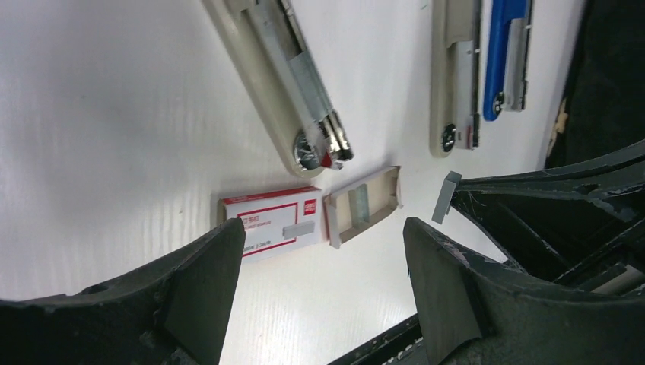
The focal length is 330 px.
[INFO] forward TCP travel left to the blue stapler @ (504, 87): 22.6 cm
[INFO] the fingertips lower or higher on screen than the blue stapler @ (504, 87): lower
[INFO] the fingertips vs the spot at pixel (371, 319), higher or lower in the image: higher
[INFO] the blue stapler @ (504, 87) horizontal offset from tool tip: right: 19.7 cm
